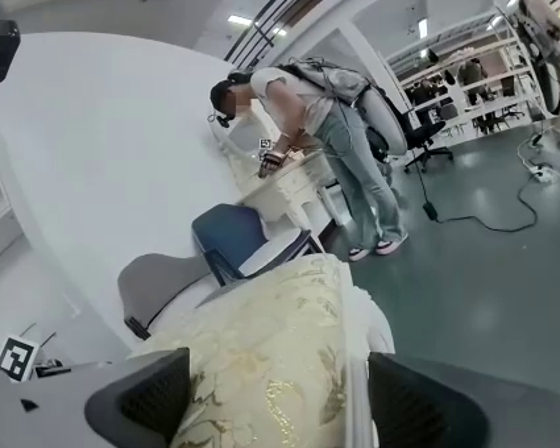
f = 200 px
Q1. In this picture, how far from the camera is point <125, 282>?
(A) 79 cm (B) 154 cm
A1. A

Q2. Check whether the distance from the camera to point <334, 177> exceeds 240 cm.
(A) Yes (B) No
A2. B

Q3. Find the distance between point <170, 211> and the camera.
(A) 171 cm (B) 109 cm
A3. B

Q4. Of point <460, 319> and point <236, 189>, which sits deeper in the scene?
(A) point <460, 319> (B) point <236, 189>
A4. B

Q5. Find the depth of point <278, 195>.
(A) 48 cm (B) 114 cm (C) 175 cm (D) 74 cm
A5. B

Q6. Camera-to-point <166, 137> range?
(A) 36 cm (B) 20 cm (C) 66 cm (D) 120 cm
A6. D

